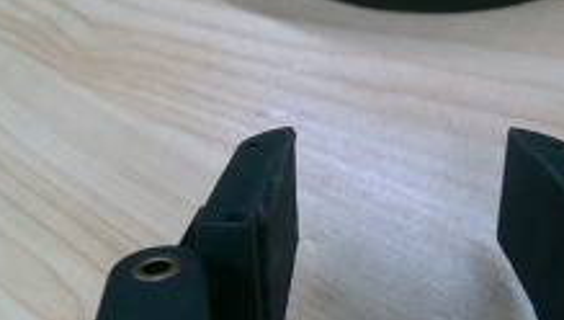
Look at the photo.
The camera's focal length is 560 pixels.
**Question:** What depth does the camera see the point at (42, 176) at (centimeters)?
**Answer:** 15 cm.

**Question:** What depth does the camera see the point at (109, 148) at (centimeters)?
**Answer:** 15 cm.

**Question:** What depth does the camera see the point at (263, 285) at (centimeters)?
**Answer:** 8 cm.

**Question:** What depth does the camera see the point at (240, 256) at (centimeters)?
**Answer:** 7 cm.

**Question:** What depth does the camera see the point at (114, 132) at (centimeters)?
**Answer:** 15 cm.

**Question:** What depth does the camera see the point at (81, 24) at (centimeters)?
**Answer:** 17 cm.

